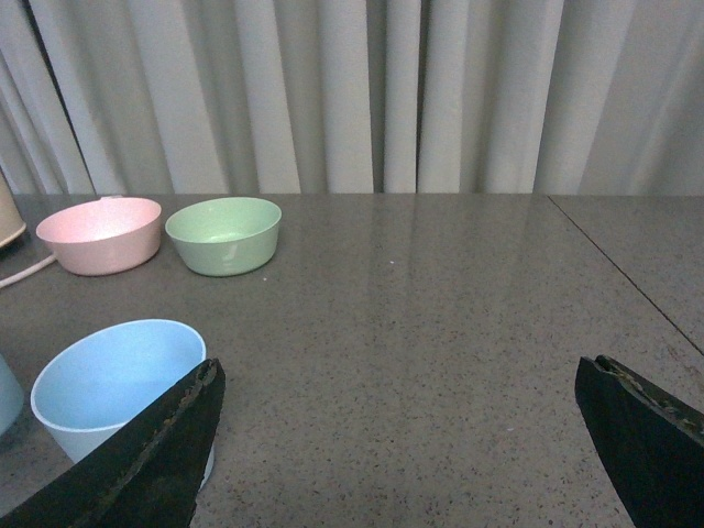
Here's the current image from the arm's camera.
Input: What's the camera depth reading for the spot at pixel (x=649, y=221) in mm? A rough figure will do. Leave out the unit.
Output: 549
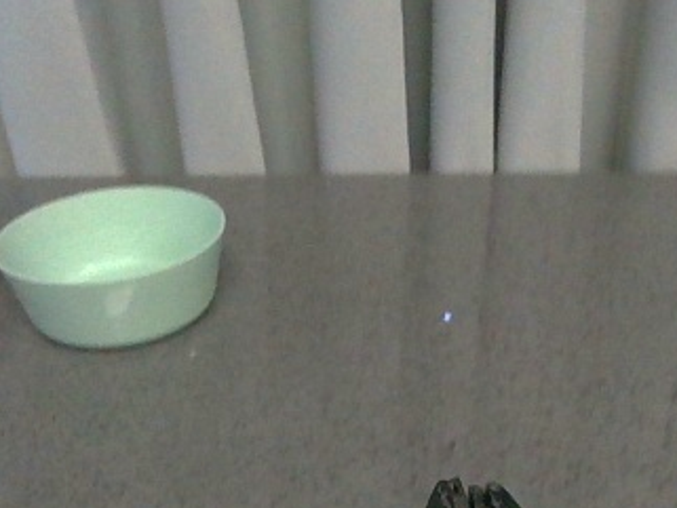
Input: What's the camera depth reading for the spot at pixel (x=201, y=226) in mm? A rough figure will do. Leave out the unit.
Output: 480
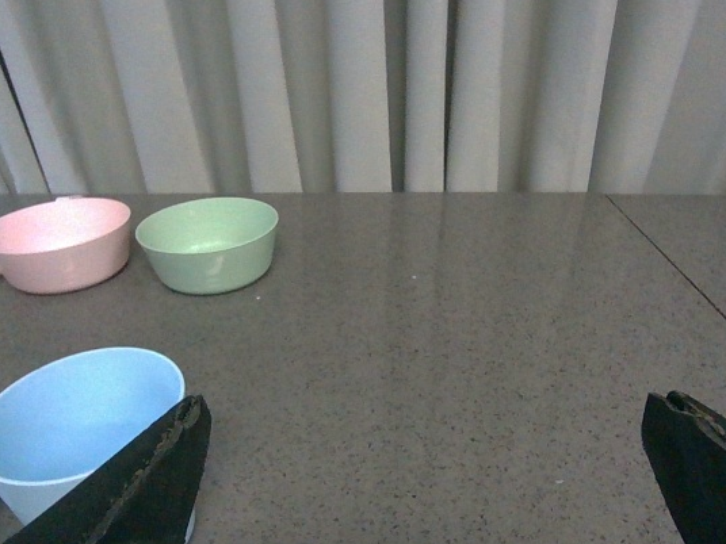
Input: What's the camera depth reading for the spot at pixel (x=87, y=229) in mm? A rough figure will do. Leave out the unit.
Output: 514
